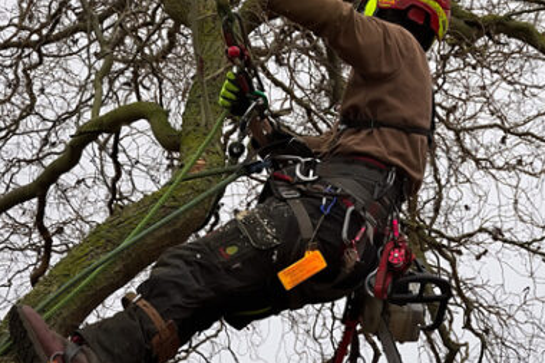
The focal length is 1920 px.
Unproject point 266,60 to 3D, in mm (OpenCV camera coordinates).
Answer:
(-31, -587, 9356)

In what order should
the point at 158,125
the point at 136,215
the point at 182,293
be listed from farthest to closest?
the point at 158,125, the point at 136,215, the point at 182,293

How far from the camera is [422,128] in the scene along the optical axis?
665 centimetres

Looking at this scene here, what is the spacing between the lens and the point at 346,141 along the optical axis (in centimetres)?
661

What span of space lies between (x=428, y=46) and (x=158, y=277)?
1.85 meters

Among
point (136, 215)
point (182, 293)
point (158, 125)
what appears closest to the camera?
point (182, 293)

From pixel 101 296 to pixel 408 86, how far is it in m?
1.40

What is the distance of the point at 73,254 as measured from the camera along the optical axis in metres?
7.13

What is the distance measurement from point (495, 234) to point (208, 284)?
195 inches

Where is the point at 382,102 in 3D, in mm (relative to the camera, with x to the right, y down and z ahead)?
(372, -267, 6511)

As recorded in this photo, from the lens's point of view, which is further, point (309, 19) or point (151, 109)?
point (151, 109)

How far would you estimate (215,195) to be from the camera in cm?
779

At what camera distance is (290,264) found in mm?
5974

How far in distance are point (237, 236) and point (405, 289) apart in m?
0.70

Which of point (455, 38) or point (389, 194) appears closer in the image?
point (389, 194)

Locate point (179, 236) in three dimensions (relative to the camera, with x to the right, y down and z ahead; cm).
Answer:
(-37, 22, 774)

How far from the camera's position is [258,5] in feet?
29.3

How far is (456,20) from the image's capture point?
9.97m

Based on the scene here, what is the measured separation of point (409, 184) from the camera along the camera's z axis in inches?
268

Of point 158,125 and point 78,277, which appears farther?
point 158,125

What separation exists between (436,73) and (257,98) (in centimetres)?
358

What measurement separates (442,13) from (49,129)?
13.1 ft

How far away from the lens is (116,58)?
9.27 metres
